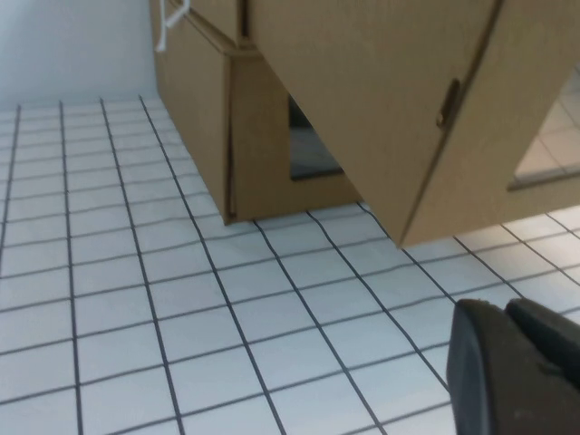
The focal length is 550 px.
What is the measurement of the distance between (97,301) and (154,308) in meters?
0.03

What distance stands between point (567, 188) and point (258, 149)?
18.7 cm

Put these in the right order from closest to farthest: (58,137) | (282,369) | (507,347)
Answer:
(507,347), (282,369), (58,137)

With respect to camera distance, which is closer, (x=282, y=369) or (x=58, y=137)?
(x=282, y=369)

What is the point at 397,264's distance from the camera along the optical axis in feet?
1.14

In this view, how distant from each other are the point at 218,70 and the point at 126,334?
0.16 metres

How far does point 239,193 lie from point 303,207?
0.05 meters

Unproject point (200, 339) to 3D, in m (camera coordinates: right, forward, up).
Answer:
(-0.047, 0.286, -0.061)

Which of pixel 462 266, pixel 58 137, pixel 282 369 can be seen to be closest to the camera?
pixel 282 369

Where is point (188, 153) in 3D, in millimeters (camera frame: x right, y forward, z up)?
(-91, 482, 60)

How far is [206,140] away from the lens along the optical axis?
1.322 ft

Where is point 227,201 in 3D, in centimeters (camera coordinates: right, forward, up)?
(-4.5, 37.7, 1.4)

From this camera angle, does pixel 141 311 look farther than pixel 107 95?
No

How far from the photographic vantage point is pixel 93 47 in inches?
22.55

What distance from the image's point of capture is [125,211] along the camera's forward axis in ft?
1.31

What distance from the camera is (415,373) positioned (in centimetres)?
27.1

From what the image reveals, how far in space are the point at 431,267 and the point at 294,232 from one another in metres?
0.09

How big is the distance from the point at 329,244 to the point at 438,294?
0.08 metres

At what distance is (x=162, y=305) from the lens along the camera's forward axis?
12.16 inches

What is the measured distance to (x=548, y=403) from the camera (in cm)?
7.6

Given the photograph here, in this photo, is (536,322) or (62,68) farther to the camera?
(62,68)

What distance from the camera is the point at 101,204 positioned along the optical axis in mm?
408

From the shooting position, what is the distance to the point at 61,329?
0.955 ft
